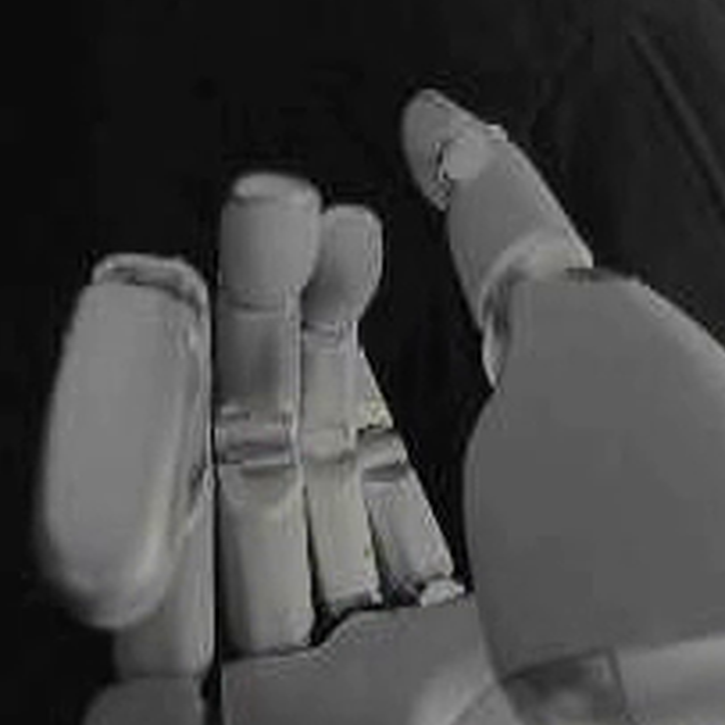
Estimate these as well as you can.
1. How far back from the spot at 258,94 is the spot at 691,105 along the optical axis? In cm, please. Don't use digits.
Twenty-nine centimetres
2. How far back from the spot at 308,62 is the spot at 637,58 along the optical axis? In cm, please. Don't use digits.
Twenty-one centimetres
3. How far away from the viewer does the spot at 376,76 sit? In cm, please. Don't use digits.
Sixty-six centimetres
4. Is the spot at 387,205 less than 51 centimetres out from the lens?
No
